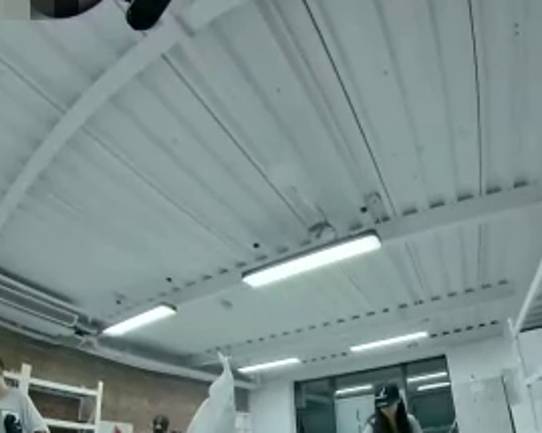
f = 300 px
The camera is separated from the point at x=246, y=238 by 284.6 centimeters.
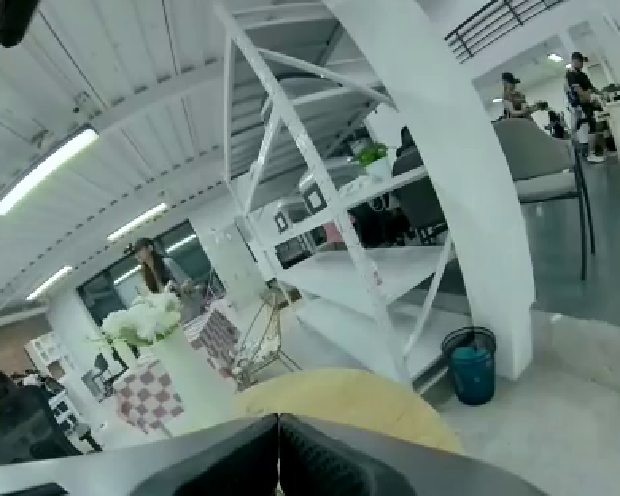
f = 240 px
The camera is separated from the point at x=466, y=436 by 72.9 centimeters.
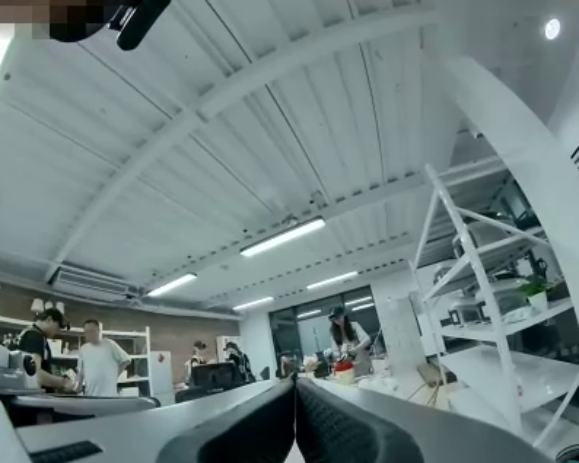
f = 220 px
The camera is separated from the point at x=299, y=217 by 313.3 centimeters.
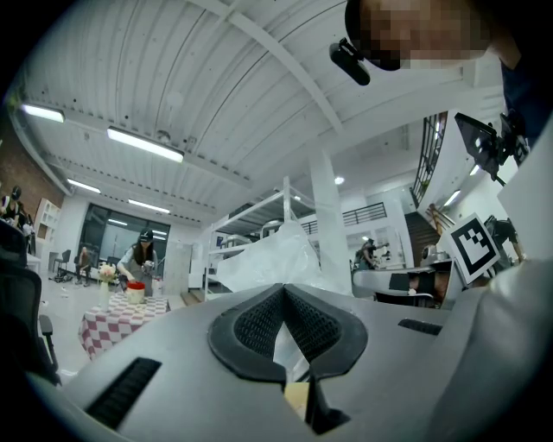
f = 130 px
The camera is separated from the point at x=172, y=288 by 339.3 centimeters.
